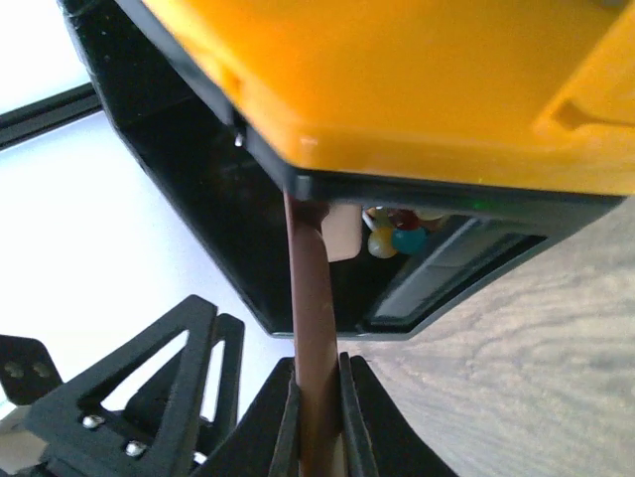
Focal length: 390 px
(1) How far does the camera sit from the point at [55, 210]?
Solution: around 503 mm
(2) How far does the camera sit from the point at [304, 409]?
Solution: around 74 mm
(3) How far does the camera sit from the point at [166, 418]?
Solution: around 149 mm
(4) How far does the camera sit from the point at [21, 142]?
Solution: around 503 mm
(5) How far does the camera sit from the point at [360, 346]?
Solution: around 318 mm
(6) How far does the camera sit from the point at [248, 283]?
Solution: around 162 mm
